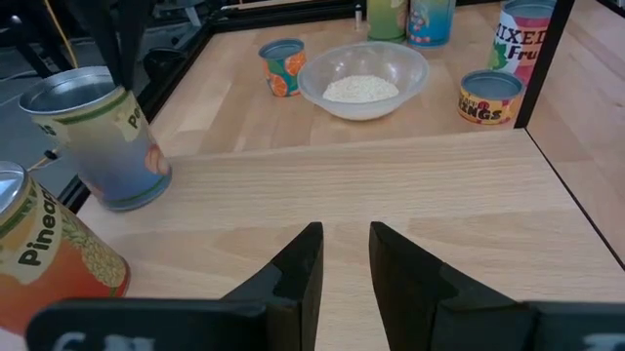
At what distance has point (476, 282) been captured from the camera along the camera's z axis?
0.066 metres

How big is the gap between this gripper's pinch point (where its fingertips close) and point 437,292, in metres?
0.050

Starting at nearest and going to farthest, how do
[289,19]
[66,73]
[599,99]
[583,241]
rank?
[583,241] → [66,73] → [599,99] → [289,19]

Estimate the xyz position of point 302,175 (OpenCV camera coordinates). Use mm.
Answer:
(-12, -3, 276)

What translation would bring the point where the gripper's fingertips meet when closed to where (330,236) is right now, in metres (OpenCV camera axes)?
(0.001, 0.023, 0.118)

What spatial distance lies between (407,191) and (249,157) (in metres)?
0.150

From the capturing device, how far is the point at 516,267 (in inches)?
7.60

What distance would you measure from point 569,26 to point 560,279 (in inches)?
19.60

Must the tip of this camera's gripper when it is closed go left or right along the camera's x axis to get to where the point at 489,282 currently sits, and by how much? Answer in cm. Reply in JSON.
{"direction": "right", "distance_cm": 9.5}

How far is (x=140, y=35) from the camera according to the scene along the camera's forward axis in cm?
22.2

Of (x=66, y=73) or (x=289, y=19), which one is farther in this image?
(x=289, y=19)

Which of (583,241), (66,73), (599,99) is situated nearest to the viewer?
(583,241)

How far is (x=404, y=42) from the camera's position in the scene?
1.712 feet

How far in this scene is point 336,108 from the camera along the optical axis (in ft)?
1.172

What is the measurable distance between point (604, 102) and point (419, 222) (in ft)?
1.017

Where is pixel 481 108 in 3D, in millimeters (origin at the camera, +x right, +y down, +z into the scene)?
(183, -77, 347)

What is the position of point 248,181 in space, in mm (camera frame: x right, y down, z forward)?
(-59, 3, 279)

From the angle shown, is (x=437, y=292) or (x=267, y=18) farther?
(x=267, y=18)

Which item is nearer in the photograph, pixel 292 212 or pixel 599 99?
pixel 292 212

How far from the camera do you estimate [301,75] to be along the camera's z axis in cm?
39.4

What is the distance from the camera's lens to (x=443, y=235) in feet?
0.708

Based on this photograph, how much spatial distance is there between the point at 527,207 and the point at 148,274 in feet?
0.902

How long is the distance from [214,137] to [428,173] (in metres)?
0.275

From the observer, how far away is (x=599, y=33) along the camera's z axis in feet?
1.519

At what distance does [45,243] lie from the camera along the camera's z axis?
16.5 cm

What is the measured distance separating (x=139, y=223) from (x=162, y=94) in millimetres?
308

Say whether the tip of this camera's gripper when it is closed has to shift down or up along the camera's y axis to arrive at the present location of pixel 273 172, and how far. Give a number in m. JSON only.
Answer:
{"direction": "up", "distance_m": 0.025}
